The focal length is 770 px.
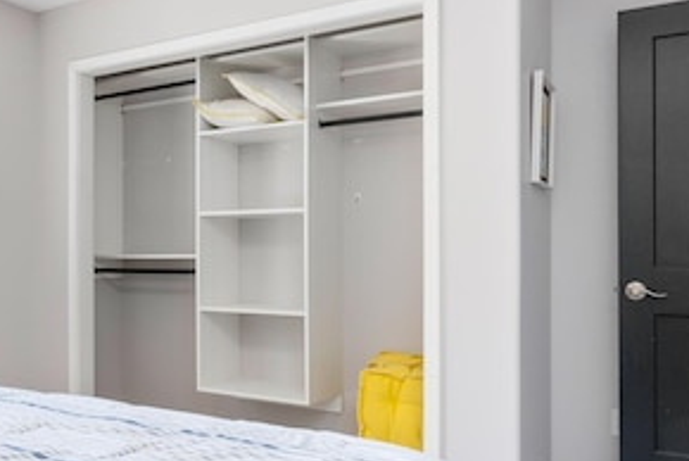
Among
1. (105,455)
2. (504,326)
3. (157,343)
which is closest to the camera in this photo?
(105,455)

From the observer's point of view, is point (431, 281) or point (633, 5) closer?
point (431, 281)

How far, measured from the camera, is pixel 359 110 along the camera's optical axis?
3.64m

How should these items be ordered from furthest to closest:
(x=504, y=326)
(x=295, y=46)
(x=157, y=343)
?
1. (x=157, y=343)
2. (x=295, y=46)
3. (x=504, y=326)

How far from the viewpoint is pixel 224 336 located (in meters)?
3.79

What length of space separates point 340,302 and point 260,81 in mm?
1091

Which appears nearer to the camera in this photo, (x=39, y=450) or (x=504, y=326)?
(x=39, y=450)

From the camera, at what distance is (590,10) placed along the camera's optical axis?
3670mm

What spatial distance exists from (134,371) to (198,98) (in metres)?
1.66

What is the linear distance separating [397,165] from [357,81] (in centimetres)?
47

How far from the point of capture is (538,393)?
10.8ft

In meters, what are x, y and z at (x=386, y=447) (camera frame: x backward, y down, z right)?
(-1.54, 0.43, 0.08)

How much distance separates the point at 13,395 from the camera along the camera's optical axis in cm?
193

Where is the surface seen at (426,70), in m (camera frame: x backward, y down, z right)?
(-3.10, -0.59, 0.28)

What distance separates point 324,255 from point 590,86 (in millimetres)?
1323

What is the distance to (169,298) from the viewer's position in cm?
418

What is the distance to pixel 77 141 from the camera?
3.79m

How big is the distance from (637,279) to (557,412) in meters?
0.68

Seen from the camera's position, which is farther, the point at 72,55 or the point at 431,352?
the point at 72,55

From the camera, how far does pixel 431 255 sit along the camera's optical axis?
3023 mm

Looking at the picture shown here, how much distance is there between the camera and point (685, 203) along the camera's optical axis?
3.34 m

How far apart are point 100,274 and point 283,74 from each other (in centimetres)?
149

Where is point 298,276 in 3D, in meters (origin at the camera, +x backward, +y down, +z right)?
(-3.80, 0.23, -0.24)
